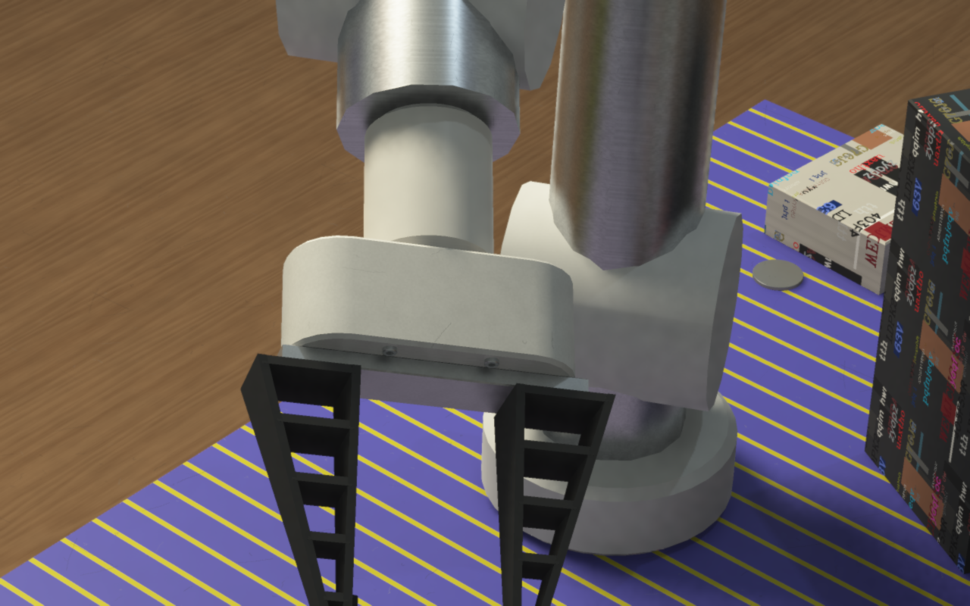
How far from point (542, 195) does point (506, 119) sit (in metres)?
0.19

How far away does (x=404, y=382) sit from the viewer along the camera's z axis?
38.85 inches

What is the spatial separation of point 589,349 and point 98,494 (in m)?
1.29

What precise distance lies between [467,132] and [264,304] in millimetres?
1661

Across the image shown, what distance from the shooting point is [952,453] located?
1.24m

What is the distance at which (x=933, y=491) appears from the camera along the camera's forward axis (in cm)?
125.8

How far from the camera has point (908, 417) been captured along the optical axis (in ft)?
4.16

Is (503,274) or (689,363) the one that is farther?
(689,363)

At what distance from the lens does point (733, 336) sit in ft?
4.54

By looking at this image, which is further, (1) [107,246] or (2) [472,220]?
(1) [107,246]

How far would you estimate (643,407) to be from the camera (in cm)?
123.3

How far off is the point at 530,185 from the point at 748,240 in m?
0.25

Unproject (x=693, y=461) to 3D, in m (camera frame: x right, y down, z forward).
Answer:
(0.085, 0.065, 1.247)

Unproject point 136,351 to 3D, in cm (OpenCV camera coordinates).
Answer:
(-29.8, 4.1, 260.4)

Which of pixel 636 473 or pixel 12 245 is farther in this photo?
pixel 12 245

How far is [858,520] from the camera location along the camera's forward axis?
50.18 inches

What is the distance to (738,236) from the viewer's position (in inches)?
48.62
